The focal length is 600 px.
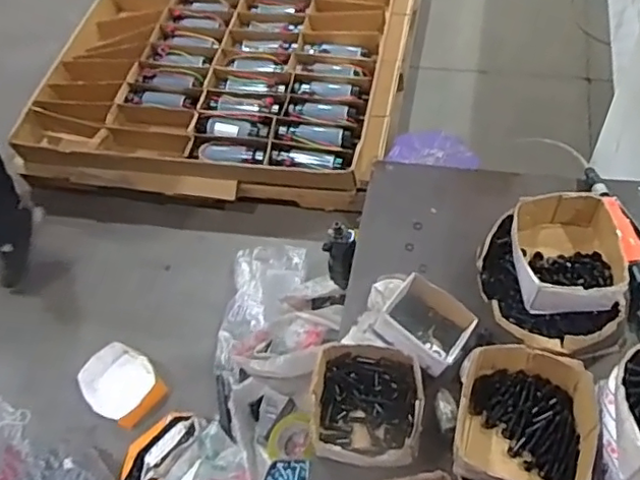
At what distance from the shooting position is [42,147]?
1871 millimetres

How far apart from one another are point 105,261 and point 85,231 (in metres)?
0.099

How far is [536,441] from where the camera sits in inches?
27.13

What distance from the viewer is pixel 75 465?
1372mm

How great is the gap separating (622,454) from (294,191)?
127.6cm

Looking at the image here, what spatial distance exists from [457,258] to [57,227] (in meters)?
1.212

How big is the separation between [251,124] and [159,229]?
15.69 inches

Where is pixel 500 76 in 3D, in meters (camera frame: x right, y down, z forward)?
(0.638, -0.577, 2.002)

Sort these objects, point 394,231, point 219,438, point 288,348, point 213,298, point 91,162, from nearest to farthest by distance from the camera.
point 394,231 < point 288,348 < point 219,438 < point 213,298 < point 91,162

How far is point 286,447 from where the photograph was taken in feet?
4.471

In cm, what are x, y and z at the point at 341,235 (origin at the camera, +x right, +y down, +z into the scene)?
(4.1, -1.0, 98.9)

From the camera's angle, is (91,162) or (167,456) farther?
(91,162)

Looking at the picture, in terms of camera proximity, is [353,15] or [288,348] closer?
[288,348]

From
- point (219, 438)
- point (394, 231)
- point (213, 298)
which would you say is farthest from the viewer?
point (213, 298)

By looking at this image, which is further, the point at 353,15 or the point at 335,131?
the point at 353,15

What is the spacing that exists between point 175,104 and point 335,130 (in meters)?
0.491

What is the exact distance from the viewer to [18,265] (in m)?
1.707

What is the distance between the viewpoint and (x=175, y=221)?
1813 millimetres

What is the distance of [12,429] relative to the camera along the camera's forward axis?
4.439 feet

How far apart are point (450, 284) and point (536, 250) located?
0.483 ft

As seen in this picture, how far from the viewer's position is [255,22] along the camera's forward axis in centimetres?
200.1

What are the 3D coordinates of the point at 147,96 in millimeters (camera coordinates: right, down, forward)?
(-504, -439, 1861)

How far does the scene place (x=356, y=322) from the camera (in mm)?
894
